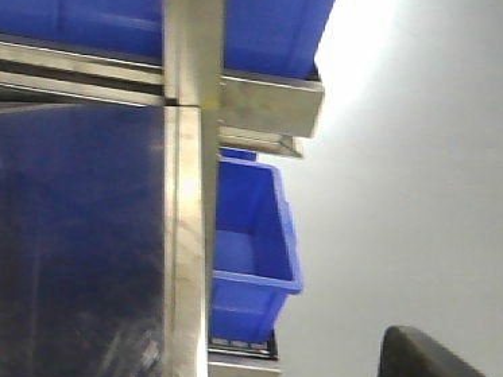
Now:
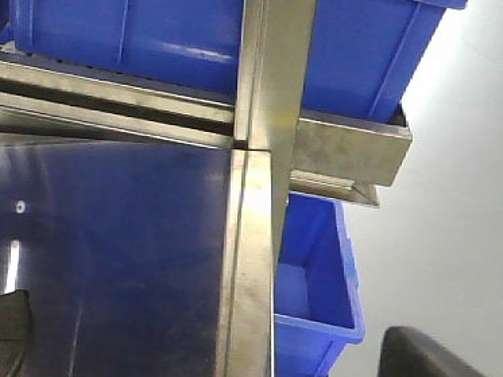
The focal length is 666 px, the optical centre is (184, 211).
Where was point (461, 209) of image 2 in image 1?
[393, 176]
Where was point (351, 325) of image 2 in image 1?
[290, 277]
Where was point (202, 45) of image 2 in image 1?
[131, 12]
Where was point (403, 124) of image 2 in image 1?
[317, 79]
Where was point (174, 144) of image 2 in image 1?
[110, 104]
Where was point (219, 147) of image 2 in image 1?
[152, 105]
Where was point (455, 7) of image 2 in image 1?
out of view
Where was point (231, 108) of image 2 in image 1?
[160, 70]
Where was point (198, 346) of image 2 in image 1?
[138, 269]
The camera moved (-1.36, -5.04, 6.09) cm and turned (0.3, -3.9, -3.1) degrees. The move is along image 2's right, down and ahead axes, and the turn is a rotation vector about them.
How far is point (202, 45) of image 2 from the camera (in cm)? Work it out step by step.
Match in image 1: (131, 12)
Lens distortion: small
With the camera's turn undone = (131, 12) rotated by (-0.3, 3.9, 3.1) degrees = (187, 15)
Shift in y = 15 - 45 = -30 px
Pixels from centre = 15 - 211 = -196 px
Depth = (focal length * move down - pixels from centre * move ahead) / shift = (666 * (-5.04) - (-196) * 6.09) / (-30) = (-3356.64 - (-1193.64)) / (-30) = -2163 / (-30) = 72.1 cm
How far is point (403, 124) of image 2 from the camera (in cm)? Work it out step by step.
Match in image 1: (317, 79)
Lens distortion: small
With the camera's turn undone = (317, 79) rotated by (-0.3, 3.9, 3.1) degrees = (372, 89)
Shift in y = 89 - 124 = -35 px
Pixels from centre = 89 - 211 = -122 px
Depth = (focal length * move down - pixels from centre * move ahead) / shift = (666 * (-5.04) - (-122) * 6.09) / (-35) = (-3356.64 - (-742.98)) / (-35) = -2613.66 / (-35) = 74.7 cm
